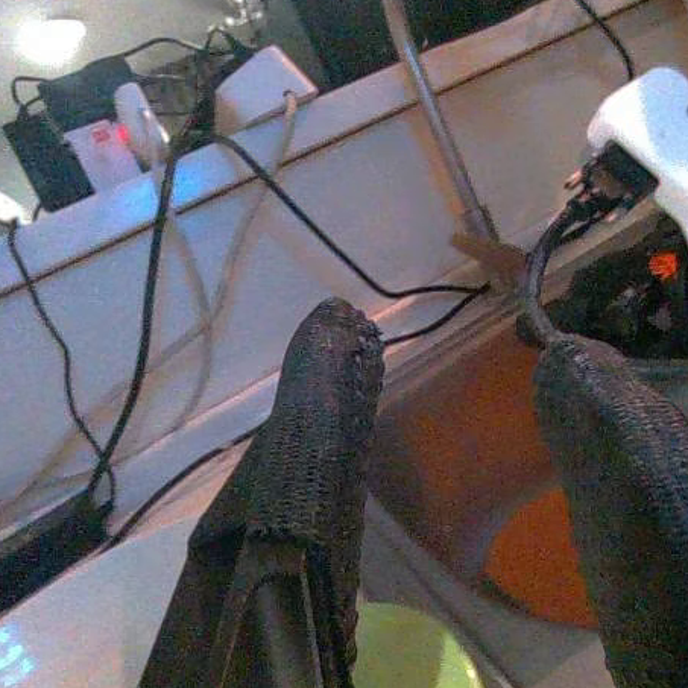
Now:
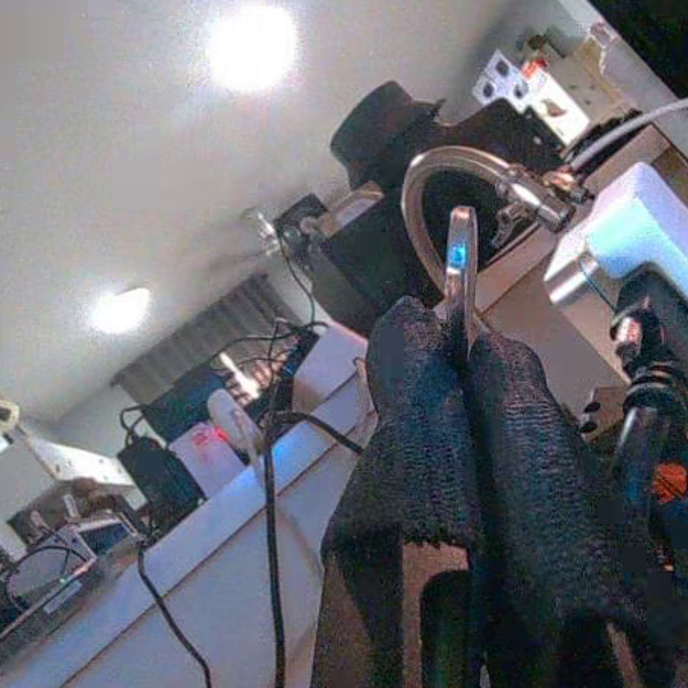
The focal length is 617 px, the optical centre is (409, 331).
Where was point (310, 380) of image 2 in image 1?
[235, 99]
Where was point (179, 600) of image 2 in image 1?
[50, 289]
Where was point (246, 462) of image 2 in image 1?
[145, 170]
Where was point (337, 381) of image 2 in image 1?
[264, 110]
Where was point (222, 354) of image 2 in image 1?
[143, 52]
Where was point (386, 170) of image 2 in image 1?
out of view
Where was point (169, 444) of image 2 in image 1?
[65, 132]
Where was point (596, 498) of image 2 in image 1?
on the gripper
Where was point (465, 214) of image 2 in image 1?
moved
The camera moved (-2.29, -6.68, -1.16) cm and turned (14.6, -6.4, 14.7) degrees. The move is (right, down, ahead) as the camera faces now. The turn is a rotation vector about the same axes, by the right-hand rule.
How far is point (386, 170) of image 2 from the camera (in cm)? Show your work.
In image 1: out of view, so can't triangulate
Depth by eye ≈ 82.1 cm
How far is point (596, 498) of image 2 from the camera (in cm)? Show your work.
In image 1: it moves with the camera, so can't triangulate
Depth by eye ≈ 6.2 cm
